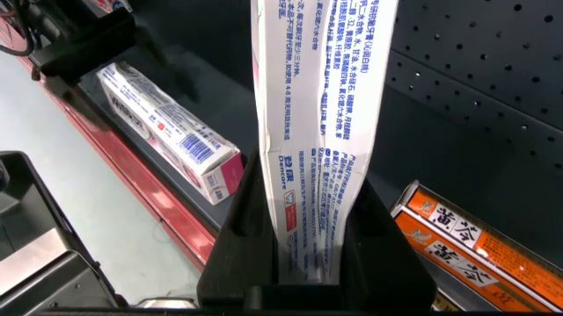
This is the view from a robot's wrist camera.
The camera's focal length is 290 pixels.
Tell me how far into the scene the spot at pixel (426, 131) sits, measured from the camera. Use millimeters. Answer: ~349 millimeters
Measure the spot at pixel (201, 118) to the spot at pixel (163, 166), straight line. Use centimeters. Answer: ~7.9 centimeters
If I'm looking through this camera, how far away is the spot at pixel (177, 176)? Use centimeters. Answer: ~32.8 centimeters
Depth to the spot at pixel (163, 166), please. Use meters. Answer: ~0.337 meters
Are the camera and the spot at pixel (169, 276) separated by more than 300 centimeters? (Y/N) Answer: N
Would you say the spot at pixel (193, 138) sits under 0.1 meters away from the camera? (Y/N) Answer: N
